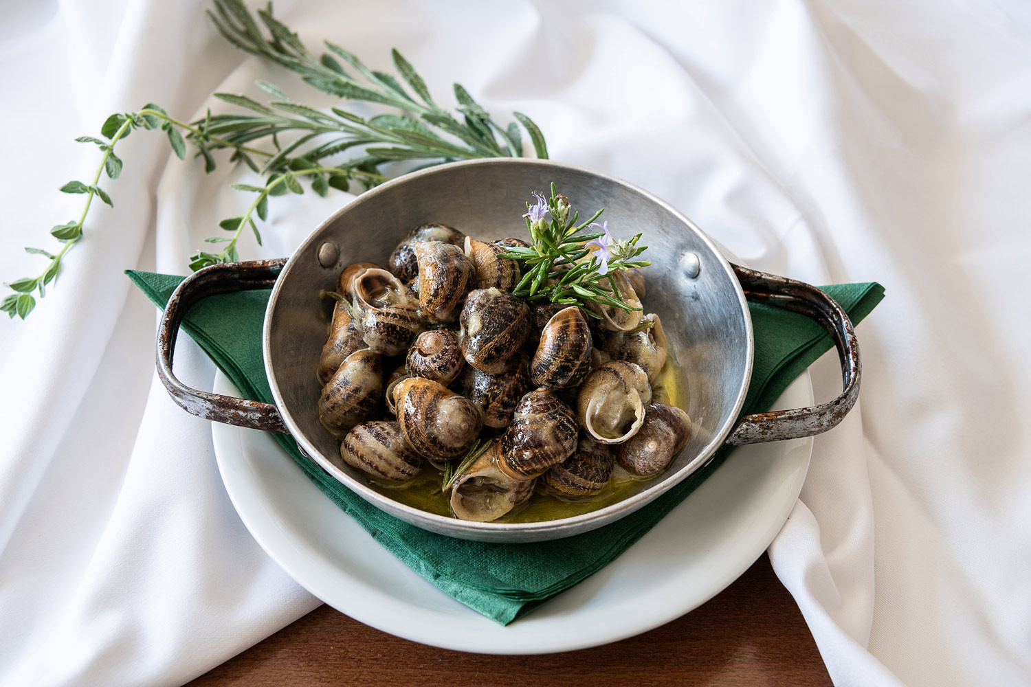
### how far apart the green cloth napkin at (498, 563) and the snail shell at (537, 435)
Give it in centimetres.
about 5.5cm

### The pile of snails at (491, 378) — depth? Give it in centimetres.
about 39.2cm

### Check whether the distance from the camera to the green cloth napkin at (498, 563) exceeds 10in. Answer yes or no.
yes

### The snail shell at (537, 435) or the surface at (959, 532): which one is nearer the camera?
the snail shell at (537, 435)

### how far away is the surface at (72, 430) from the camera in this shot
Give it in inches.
about 18.2in

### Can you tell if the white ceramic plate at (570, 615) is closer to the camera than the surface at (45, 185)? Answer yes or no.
yes

